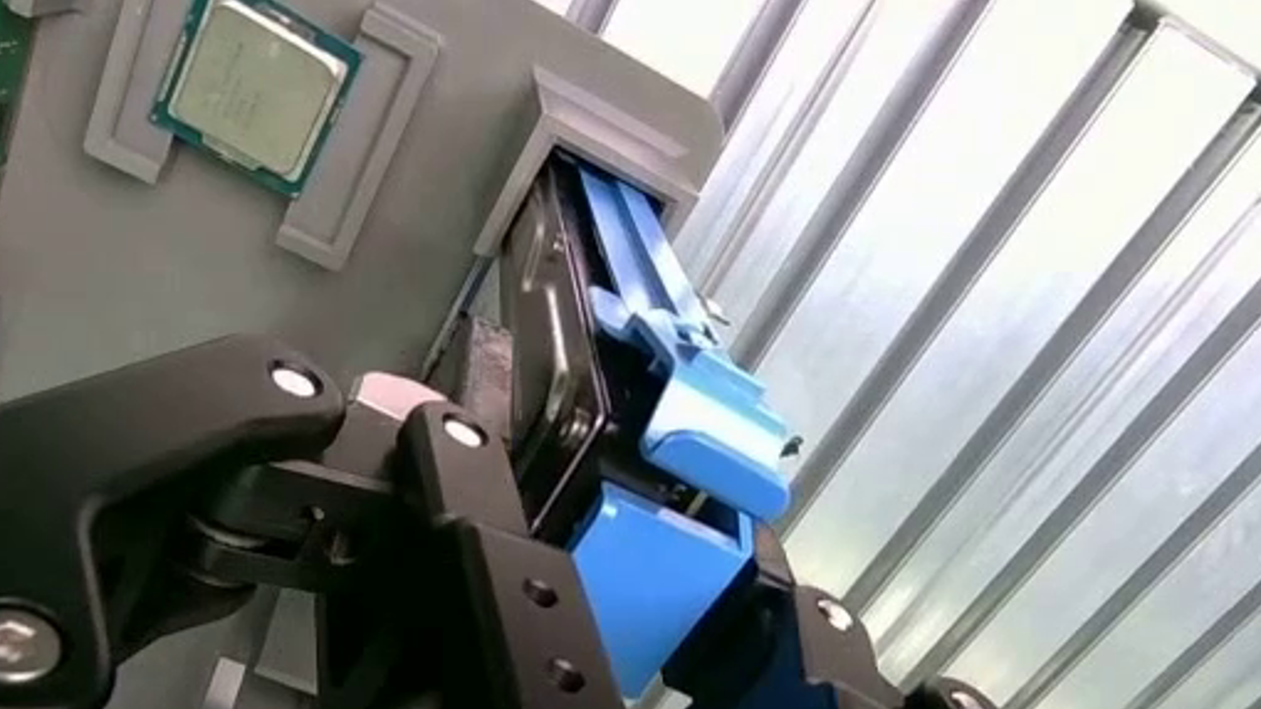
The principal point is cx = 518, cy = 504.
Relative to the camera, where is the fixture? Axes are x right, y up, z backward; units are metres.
-0.122, 0.056, -0.255
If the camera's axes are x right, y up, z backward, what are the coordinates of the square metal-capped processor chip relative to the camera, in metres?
-0.058, 0.097, -0.215
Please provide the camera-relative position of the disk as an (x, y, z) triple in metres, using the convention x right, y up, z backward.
0.017, 0.006, -0.103
